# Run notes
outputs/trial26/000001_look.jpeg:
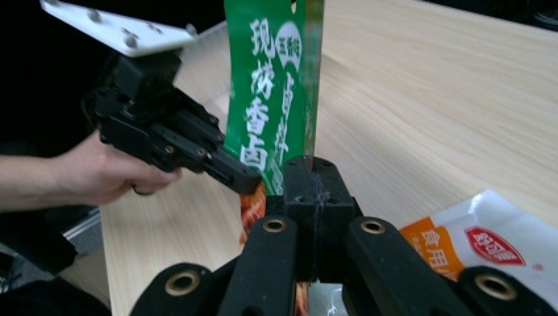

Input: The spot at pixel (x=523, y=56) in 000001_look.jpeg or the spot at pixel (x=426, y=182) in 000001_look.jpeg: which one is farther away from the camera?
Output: The spot at pixel (x=523, y=56) in 000001_look.jpeg.
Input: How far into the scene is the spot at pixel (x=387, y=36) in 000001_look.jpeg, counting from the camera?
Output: 45.4 cm.
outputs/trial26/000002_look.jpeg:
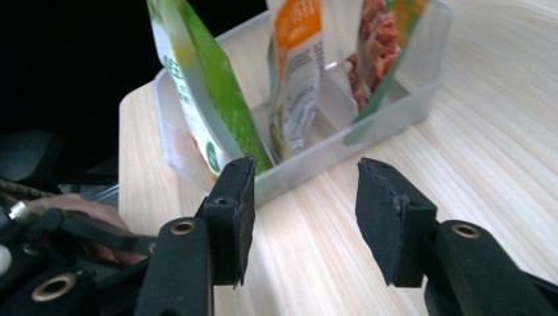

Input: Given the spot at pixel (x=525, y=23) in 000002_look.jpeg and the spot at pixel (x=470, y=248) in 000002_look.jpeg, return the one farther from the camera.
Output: The spot at pixel (x=525, y=23) in 000002_look.jpeg.
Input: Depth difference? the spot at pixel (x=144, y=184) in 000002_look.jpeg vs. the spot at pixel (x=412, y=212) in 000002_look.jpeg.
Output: 26.5 cm.
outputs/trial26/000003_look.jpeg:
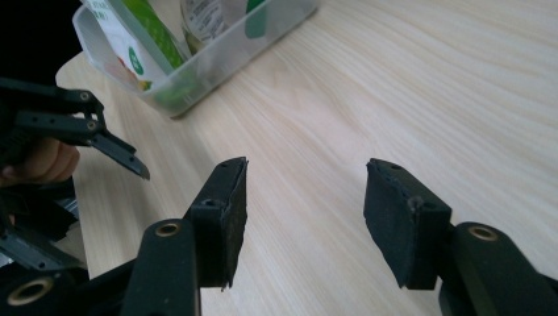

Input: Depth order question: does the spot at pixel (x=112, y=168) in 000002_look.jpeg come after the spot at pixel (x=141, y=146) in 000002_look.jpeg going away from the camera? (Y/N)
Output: Y.
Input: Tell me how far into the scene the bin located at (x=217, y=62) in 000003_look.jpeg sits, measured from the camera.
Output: 28.6 cm.
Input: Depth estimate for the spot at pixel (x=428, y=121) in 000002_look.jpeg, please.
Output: 26.7 cm.
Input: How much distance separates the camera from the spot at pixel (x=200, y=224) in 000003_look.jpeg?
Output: 7.1 cm.
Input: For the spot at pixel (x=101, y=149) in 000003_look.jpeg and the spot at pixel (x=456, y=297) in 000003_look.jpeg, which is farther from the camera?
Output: The spot at pixel (x=101, y=149) in 000003_look.jpeg.
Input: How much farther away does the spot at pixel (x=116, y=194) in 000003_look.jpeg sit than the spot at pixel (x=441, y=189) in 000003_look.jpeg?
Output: 10.0 cm.
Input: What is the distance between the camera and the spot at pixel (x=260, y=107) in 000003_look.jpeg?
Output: 28.0 cm.
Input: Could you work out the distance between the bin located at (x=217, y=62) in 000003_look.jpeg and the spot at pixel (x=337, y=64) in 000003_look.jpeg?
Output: 11.8 cm.
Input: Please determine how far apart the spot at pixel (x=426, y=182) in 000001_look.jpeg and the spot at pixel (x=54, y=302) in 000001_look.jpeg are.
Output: 46.2 cm.
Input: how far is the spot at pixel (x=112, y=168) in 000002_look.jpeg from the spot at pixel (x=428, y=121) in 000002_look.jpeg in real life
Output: 128.0 cm.
